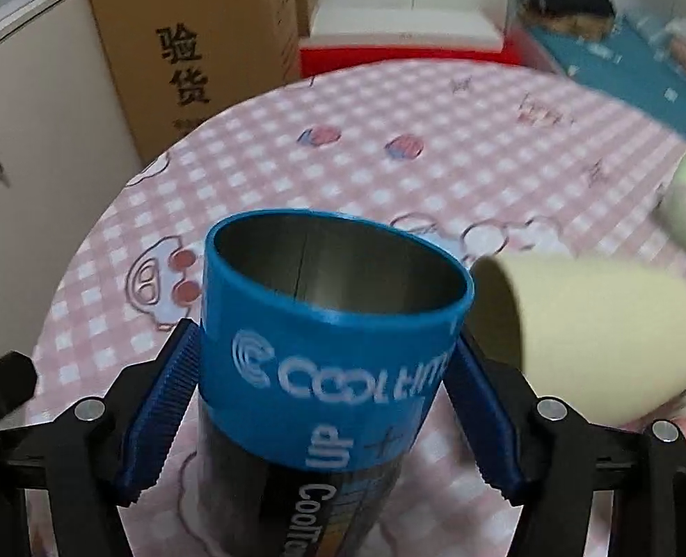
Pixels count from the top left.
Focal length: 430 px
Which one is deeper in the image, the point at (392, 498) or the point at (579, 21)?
the point at (579, 21)

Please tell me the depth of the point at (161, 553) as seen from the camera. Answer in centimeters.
14.6 centimeters

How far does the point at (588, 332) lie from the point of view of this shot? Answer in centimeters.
12.5 centimeters

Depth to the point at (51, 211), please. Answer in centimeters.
77.7 centimeters

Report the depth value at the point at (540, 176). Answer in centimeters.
28.6 centimeters

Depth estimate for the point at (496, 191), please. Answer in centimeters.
27.7 centimeters

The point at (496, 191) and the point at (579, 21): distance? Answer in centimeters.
133.5 centimeters

